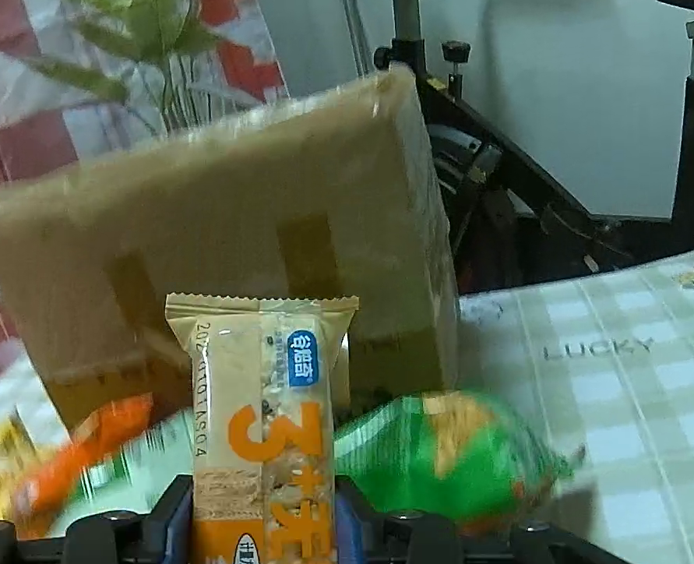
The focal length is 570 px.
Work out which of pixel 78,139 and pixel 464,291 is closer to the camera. Pixel 78,139
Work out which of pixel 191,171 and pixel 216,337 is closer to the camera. Pixel 216,337
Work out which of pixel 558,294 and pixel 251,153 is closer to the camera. Pixel 251,153
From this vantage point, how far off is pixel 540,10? 1.105m
